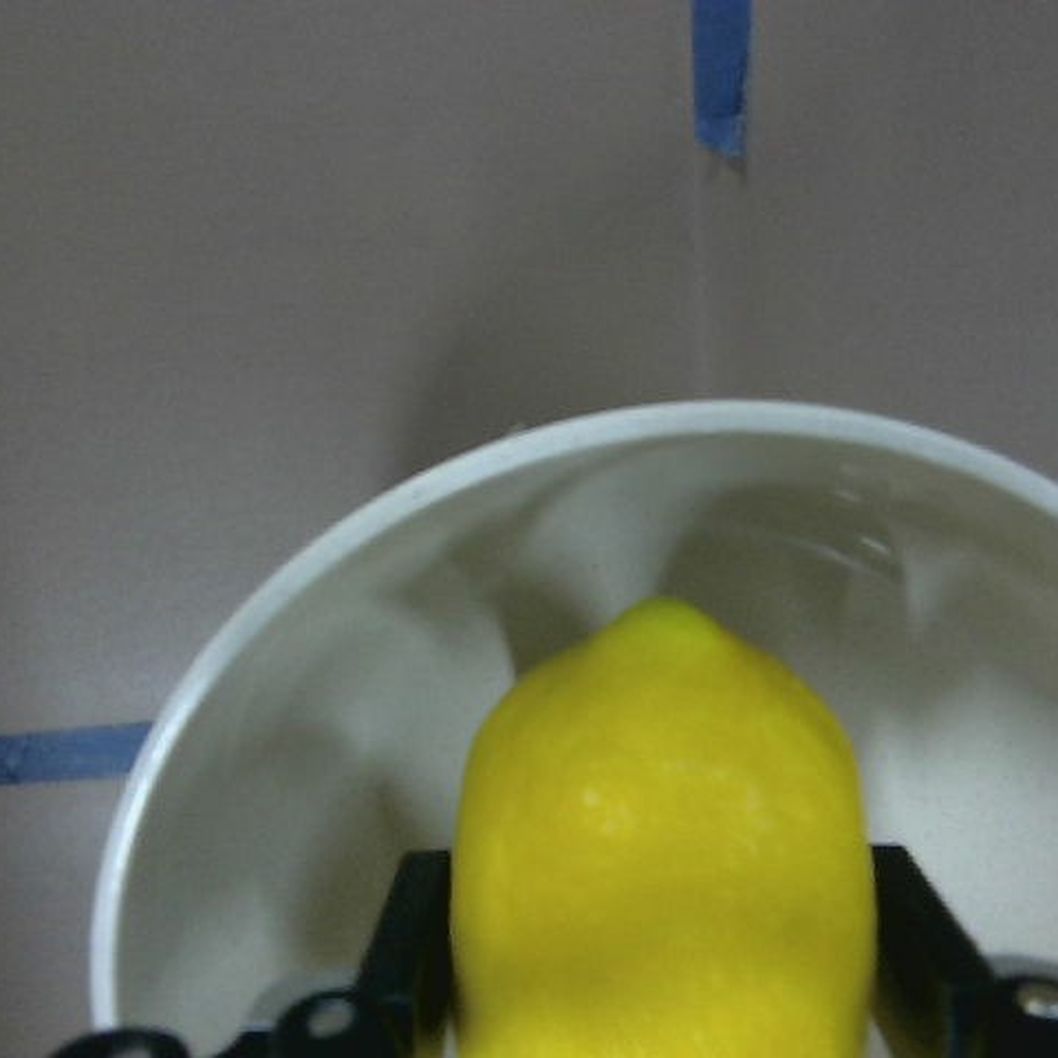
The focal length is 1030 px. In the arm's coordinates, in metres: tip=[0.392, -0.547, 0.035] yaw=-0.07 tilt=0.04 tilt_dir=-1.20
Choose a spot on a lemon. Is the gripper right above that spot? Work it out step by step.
Lemon: pixel (666, 882)
Where the gripper would land: (650, 898)
Error right in the picture ~ 0.000 m
Error up in the picture ~ 0.020 m
Picture right, in the arm's axes = (cos(yaw), sin(yaw)) = (cos(-0.07), sin(-0.07)) = (0.998, -0.070)
Picture up, in the arm's axes = (-sin(yaw), cos(yaw)) = (0.070, 0.998)
Move = error right * picture right + error up * picture up = 0.000 * (0.998, -0.070) + 0.020 * (0.070, 0.998) = (0.001, 0.020) m
Target = tip + move = (0.392, -0.547) + (0.001, 0.020) = (0.393, -0.527) m
Length of the move = sqrt(0.001**2 + 0.020**2) = 0.02002 m
Lined up (within 0.02 m)? 0.02002 >= 0.02, so no
